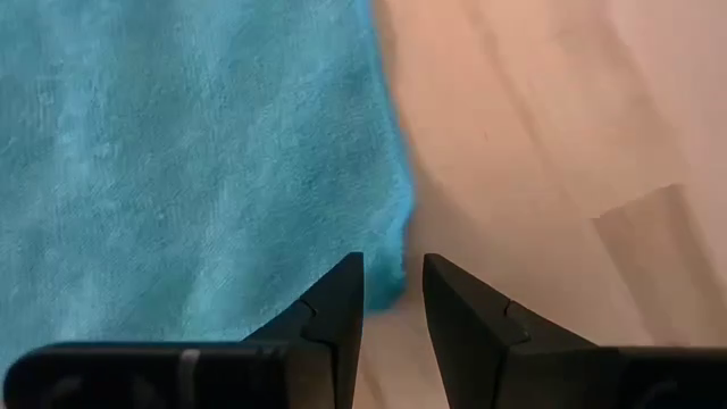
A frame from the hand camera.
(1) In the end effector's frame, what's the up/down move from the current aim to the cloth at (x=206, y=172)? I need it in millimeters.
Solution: Up 24 mm.
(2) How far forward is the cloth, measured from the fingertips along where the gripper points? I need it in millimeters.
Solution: Approx. 24 mm.
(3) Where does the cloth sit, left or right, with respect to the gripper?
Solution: Left.
